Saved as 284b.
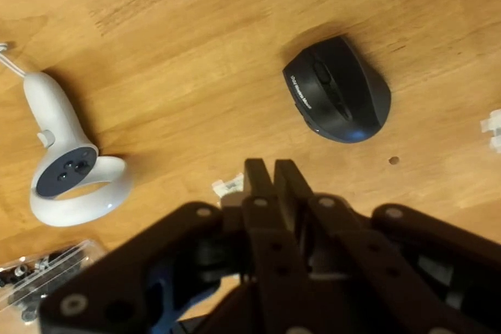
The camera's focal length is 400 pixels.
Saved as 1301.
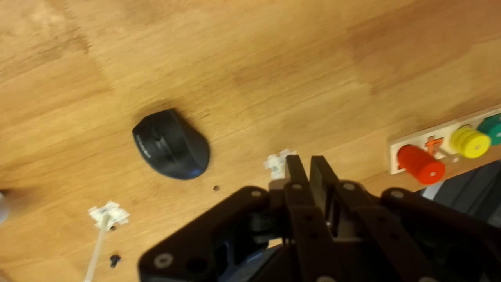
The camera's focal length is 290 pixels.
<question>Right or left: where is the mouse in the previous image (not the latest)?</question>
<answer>Right.</answer>
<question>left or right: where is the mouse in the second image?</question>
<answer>Left.</answer>
